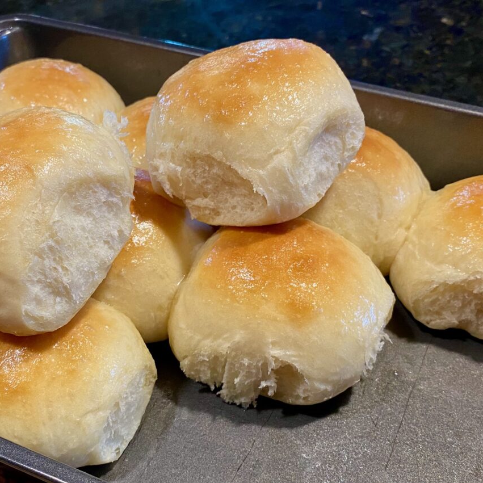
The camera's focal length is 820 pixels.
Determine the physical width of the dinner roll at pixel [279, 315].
7.0 centimetres
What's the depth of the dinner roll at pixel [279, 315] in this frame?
24.7 centimetres
